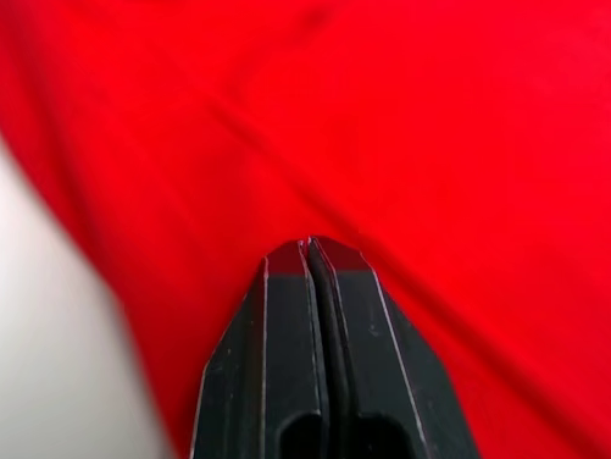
Tell me how far into the scene the spot at [461, 299] sits, measured from the camera.
=> roughly 9.8cm
Find the distance between the spot at [127, 304] and the spot at [439, 214].
=> roughly 7.0cm
How far back from the lens is the spot at [439, 214]?
=> roughly 11.1cm
I'd like the distance from the camera to the spot at [357, 202].
=> roughly 10.8cm
If I'm looking through this camera, how far away is the spot at [423, 285]?
=> roughly 9.8cm
Tell me how much more distant the spot at [142, 123] is than the spot at [127, 304].
=> roughly 2.3cm
Estimate how far the spot at [142, 123] lies from the spot at [423, 285] in the physical scene.
=> roughly 7.4cm
Find the depth of the spot at [312, 360].
=> roughly 6.2cm
